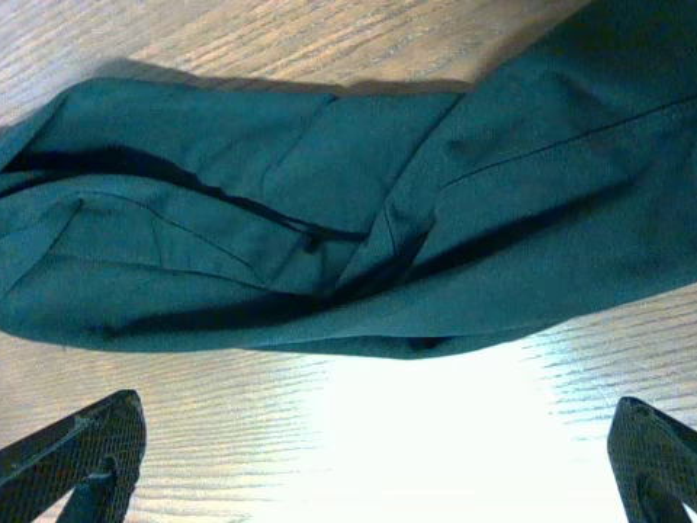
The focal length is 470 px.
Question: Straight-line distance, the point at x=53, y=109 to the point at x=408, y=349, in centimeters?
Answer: I get 26.2 cm.

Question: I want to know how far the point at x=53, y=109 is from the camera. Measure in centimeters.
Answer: Looks like 30.1 cm.

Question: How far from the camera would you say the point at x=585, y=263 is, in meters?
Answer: I'd say 0.214 m.

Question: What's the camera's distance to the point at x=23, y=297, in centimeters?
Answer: It's 35.3 cm away.

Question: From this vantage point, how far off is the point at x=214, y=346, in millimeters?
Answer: It's about 284 mm away.

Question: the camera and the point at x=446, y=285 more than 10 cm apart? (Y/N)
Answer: Y.

